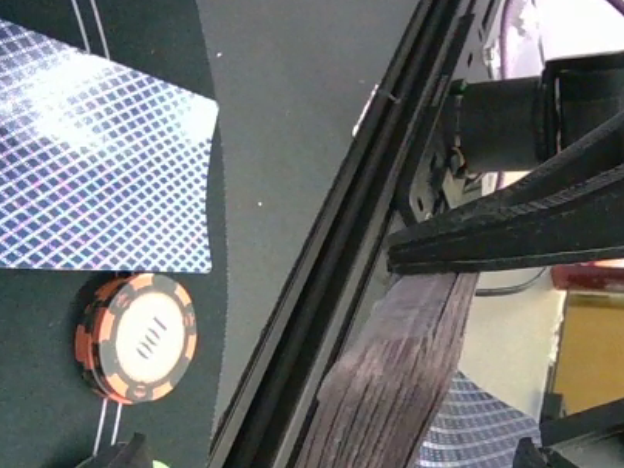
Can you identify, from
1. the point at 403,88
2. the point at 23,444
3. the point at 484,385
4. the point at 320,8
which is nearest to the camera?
the point at 23,444

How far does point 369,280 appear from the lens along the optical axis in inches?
13.26

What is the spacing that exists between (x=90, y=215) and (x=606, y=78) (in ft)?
0.960

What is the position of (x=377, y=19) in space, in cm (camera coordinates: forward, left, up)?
(34.5, -3.7, 12.0)

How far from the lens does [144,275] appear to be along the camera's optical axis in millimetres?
186

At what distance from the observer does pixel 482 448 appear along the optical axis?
0.116 meters

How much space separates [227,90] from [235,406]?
0.413ft

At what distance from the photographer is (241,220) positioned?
243 millimetres

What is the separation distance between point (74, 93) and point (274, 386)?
15.7 centimetres

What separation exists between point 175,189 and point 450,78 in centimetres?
26.9

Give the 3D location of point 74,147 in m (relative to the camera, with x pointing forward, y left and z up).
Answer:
(0.174, 0.067, 0.024)

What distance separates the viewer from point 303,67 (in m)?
0.282

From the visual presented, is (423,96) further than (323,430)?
Yes

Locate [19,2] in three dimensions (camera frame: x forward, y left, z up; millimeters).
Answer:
(163, 76, 60)

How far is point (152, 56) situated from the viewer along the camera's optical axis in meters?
0.202

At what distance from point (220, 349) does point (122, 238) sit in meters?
0.064

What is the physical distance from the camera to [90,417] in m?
0.180

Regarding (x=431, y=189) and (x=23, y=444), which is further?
(x=431, y=189)

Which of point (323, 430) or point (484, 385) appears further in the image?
point (484, 385)

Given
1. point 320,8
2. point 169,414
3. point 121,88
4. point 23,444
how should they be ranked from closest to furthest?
point 23,444 < point 121,88 < point 169,414 < point 320,8

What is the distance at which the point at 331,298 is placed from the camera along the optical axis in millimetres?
309

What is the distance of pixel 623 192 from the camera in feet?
0.316

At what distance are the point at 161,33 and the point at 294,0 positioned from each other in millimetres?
90
